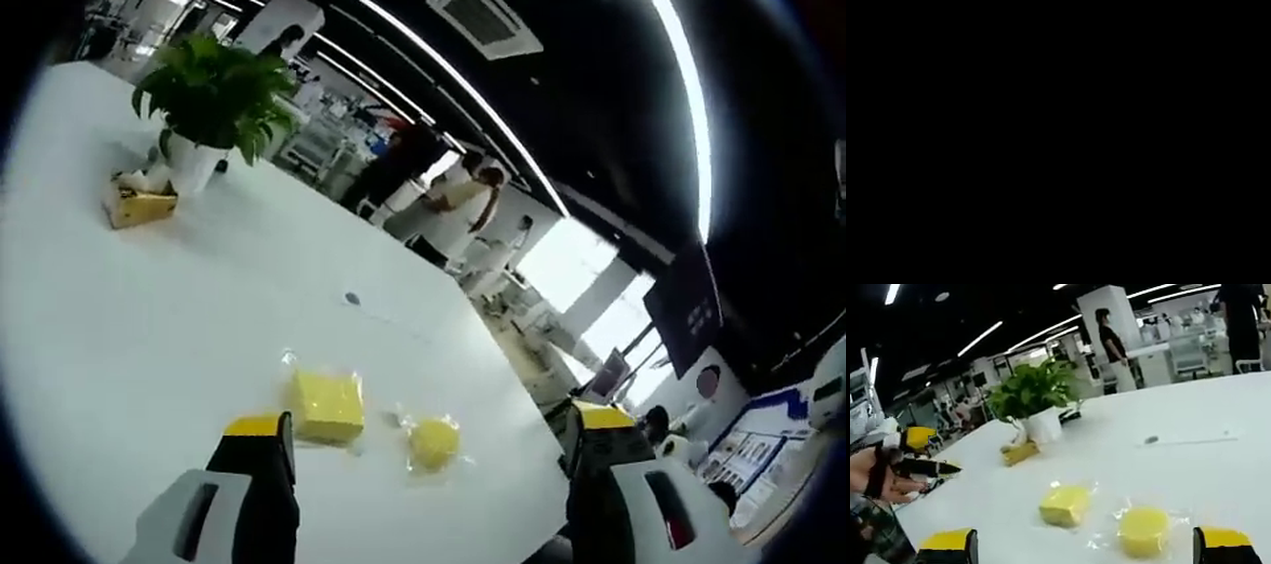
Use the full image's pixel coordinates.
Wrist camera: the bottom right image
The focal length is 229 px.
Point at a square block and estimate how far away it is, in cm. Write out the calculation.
Pixel: (1064, 503)
Edge pixels: (1038, 506), (1088, 506)
Apparent size = 1088 − 1038 = 50 px
Actual size ≈ 10.1 cm
Distance = focal length × actual size ÷ apparent size = 229 × 10.1 ÷ 50 = 46.3 cm
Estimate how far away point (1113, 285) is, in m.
5.37
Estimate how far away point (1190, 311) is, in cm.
542.8
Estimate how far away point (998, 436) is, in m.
1.35
